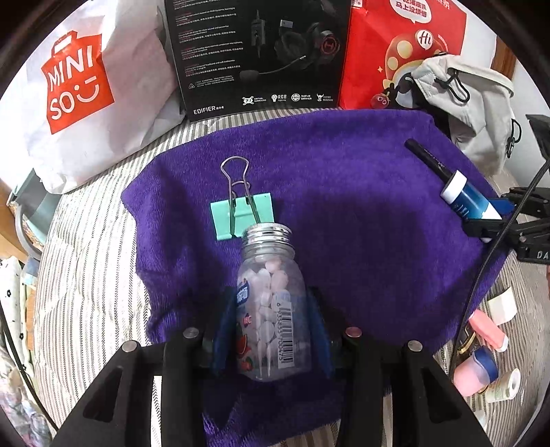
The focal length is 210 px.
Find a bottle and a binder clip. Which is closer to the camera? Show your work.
Bottle: pixel (274, 346), depth ≈ 8.1 cm
Binder clip: pixel (233, 215), depth ≈ 13.7 cm
Comparison: 8.1 < 13.7
Closer to the camera: bottle
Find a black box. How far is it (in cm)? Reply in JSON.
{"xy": [226, 64], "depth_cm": 17.8}
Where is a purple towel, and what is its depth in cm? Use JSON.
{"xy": [377, 239], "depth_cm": 14.4}
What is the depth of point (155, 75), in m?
0.152
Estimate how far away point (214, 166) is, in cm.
16.3
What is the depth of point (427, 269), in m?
0.131
